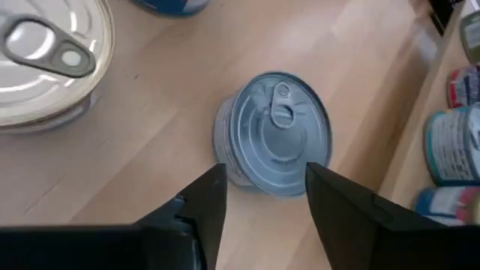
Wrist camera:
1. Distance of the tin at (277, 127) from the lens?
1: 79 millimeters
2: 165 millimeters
2
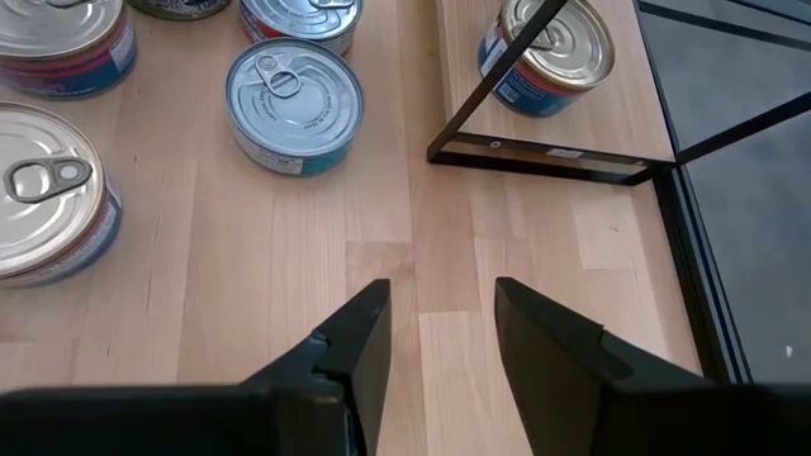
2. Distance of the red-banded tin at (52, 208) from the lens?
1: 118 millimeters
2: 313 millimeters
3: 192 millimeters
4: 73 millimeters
3
